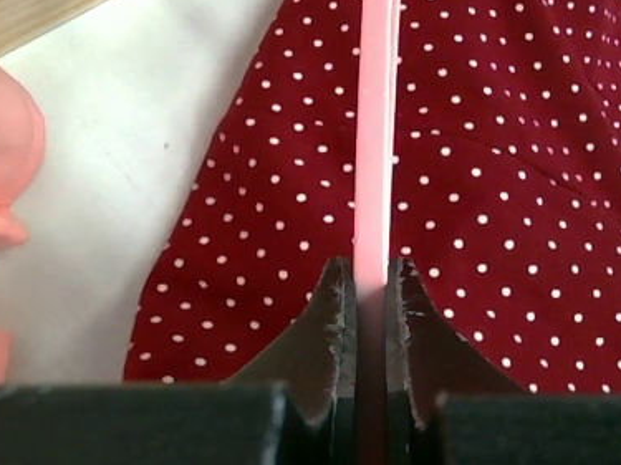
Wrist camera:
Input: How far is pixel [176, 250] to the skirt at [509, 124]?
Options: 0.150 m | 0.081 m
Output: 0.150 m
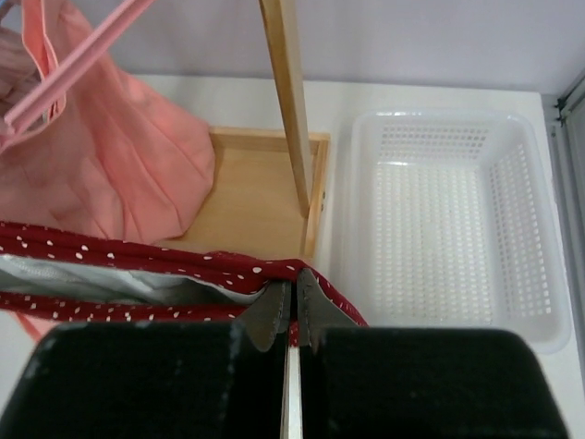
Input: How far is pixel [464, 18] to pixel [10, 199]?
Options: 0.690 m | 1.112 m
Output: 0.690 m
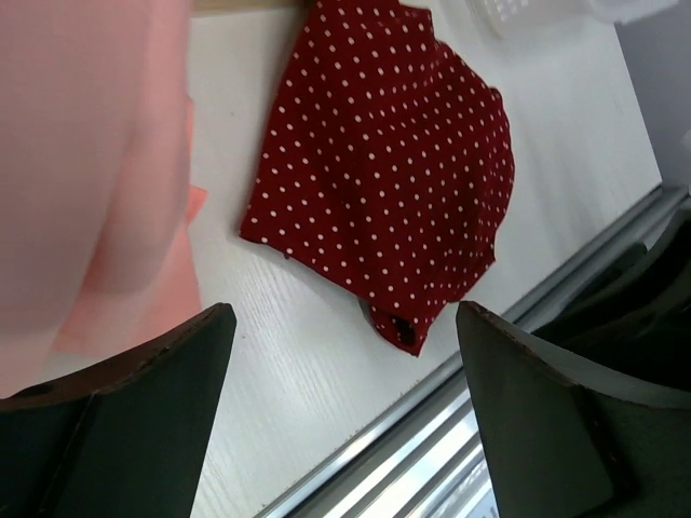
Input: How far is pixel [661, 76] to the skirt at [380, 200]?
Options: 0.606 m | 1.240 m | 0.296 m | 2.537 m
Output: 0.606 m
